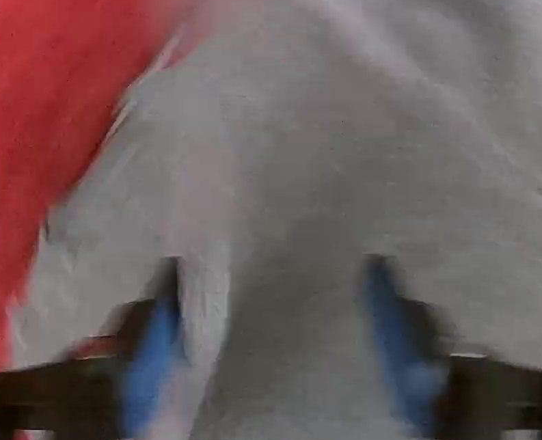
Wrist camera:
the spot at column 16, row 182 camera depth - 23.2cm
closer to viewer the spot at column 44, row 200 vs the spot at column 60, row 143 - The spot at column 60, row 143
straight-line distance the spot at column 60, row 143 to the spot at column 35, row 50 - 7.8cm
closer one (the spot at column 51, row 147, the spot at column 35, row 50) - The spot at column 35, row 50
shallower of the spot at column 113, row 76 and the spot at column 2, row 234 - The spot at column 113, row 76
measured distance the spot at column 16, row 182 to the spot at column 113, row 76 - 9.7cm
